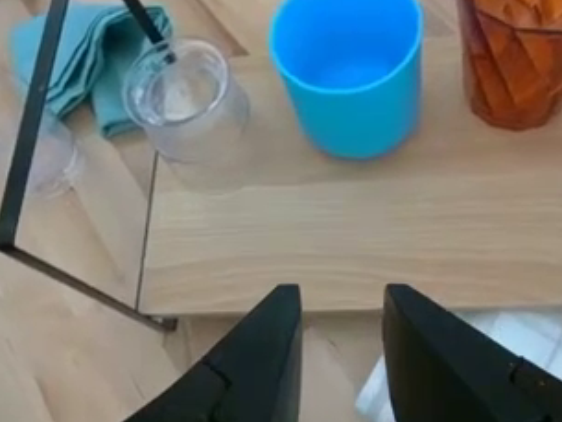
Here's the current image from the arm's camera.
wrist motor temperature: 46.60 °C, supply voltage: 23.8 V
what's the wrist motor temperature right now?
the wrist motor is at 46.60 °C.

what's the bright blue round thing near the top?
a blue plastic cup

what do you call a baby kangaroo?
a joey

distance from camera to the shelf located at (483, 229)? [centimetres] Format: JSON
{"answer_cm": 36.7}

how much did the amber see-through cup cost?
i can't tell its price from a photo.

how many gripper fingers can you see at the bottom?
two

